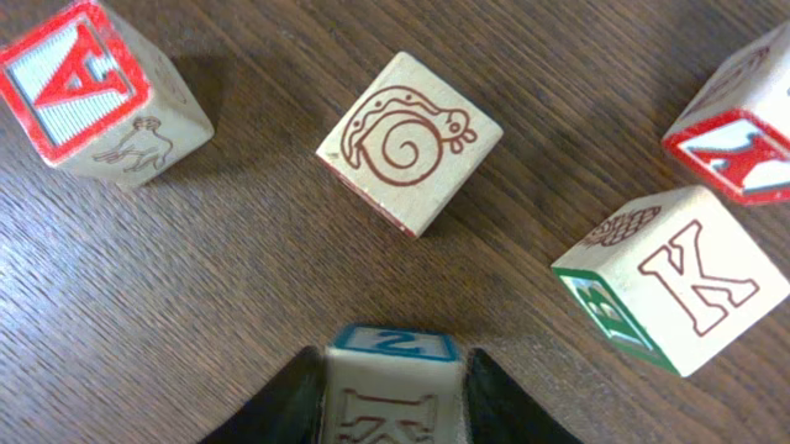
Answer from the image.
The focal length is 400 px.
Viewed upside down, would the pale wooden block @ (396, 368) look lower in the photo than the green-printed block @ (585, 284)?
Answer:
no
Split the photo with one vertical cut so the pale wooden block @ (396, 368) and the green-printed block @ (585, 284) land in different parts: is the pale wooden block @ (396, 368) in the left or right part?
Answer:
left
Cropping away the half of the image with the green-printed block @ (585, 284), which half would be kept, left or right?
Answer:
left
